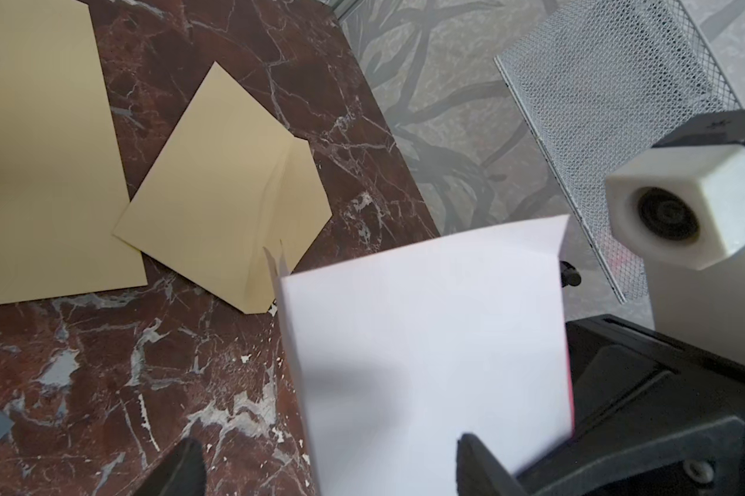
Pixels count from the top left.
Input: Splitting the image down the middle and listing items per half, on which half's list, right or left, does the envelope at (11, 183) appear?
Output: Left
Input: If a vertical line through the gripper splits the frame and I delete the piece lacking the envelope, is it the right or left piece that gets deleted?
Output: Right
